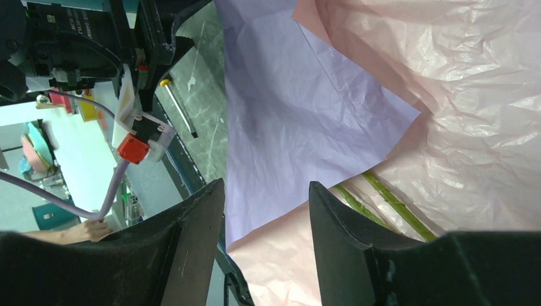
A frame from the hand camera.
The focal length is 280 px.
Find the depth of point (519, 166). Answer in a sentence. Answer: The camera is separated from point (519, 166) by 0.141m.
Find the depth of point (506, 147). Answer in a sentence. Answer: The camera is separated from point (506, 147) by 0.143m.
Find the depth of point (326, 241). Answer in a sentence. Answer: The camera is separated from point (326, 241) by 0.094m.
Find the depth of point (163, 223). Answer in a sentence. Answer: The camera is separated from point (163, 223) by 0.086m.
